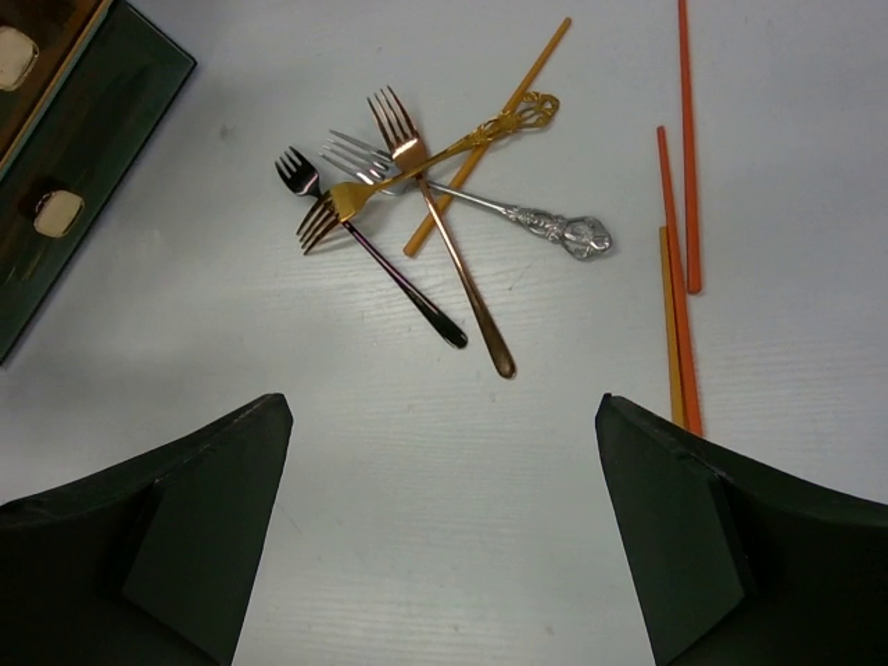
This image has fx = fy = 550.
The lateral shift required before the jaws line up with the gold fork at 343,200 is 7 centimeters left.
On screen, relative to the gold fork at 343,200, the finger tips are lower.
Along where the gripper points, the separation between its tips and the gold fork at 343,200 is 22 centimeters.
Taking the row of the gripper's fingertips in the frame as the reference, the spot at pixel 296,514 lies below it.
